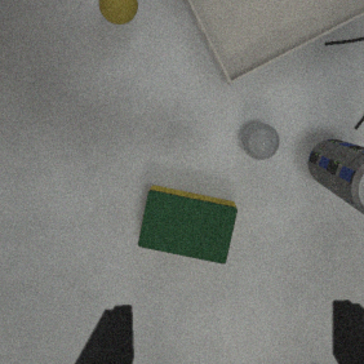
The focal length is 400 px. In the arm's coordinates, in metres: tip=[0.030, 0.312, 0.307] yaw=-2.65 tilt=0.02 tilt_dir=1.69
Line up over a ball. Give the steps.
Ball: at (261, 141)
Where the gripper would land: (208, 163)
Error right in the picture ≈ 0.054 m
Error up in the picture ≈ 0.028 m
Picture right, in the arm's axes = (cos(yaw), sin(yaw)) = (cos(-2.65), sin(-2.65)) = (-0.882, -0.472)
Picture up, in the arm's axes = (-sin(yaw), cos(yaw)) = (0.472, -0.882)
Move = error right · picture right + error up · picture up = 0.054 · (-0.882, -0.472) + 0.028 · (0.472, -0.882) = (-0.034, -0.050) m
New position = tip + move = (0.030, 0.312) + (-0.034, -0.050) = (-0.004, 0.262) m
Distance to move = √((-0.034)² + (-0.050)²) = 0.060 m
Already lined up (within 0.02 m)? 0.060 ≥ 0.02, so no
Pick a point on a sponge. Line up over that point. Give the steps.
Sponge: at (188, 224)
Where the gripper would land: (208, 163)
Error right in the picture ≈ -0.024 m
Error up in the picture ≈ -0.059 m
Picture right, in the arm's axes = (cos(yaw), sin(yaw)) = (cos(-2.65), sin(-2.65)) = (-0.882, -0.472)
Picture up, in the arm's axes = (-sin(yaw), cos(yaw)) = (0.472, -0.882)
Move = error right · picture right + error up · picture up = -0.024 · (-0.882, -0.472) + (-0.059) · (0.472, -0.882) = (-0.007, 0.063) m
New position = tip + move = (0.030, 0.312) + (-0.007, 0.063) = (0.023, 0.375) m
Distance to move = √((-0.007)² + 0.063²) = 0.063 m
Already lined up (within 0.02 m)? 0.063 ≥ 0.02, so no
